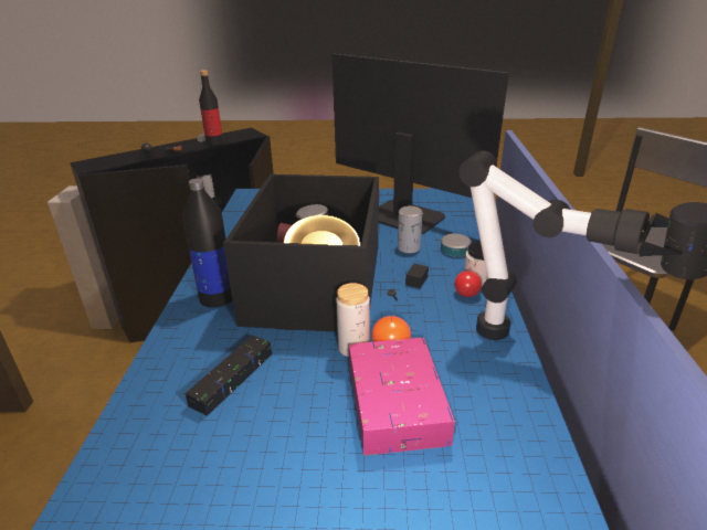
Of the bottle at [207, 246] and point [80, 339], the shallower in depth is the bottle at [207, 246].
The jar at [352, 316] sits 40.3 inches from the camera.
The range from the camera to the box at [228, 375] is 39.1 inches.
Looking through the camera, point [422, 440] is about 34.2 inches away.
